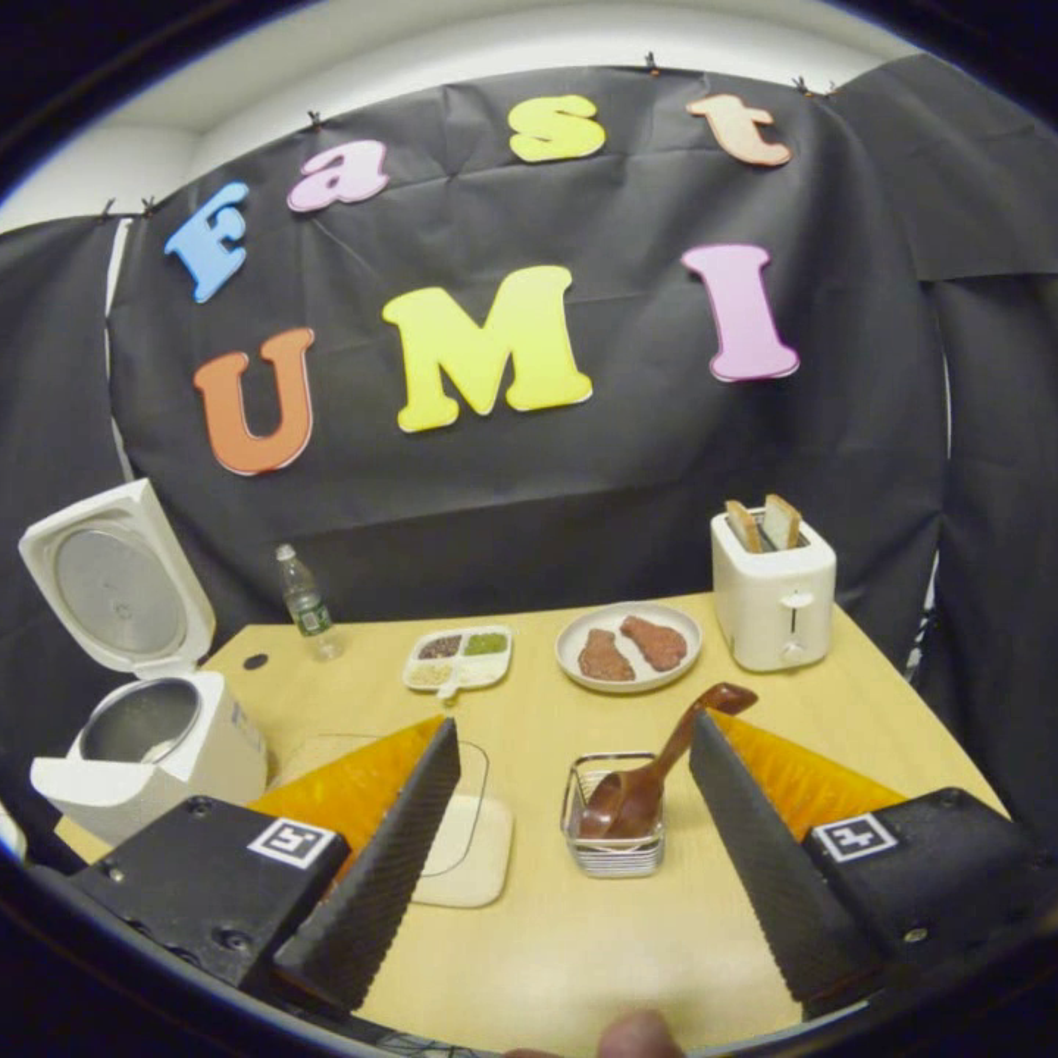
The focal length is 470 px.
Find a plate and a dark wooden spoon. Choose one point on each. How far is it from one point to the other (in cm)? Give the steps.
Plate: at (606, 619), depth ≈ 70.8 cm
Dark wooden spoon: at (626, 798), depth ≈ 29.1 cm
Difference across the image ≈ 7.6 cm
Depth difference = 70.8 - 29.1 = 41.7 cm
Total distance = sqrt(difference across the image^2 + depth difference^2) = sqrt(7.6^2 + 41.7^2) = 42.4 cm
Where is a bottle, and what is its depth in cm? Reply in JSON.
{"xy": [306, 607], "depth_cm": 67.4}
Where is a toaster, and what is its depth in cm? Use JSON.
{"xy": [776, 585], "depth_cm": 48.6}
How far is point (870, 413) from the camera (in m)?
0.765
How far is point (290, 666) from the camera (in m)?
0.703
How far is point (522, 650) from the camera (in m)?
0.692
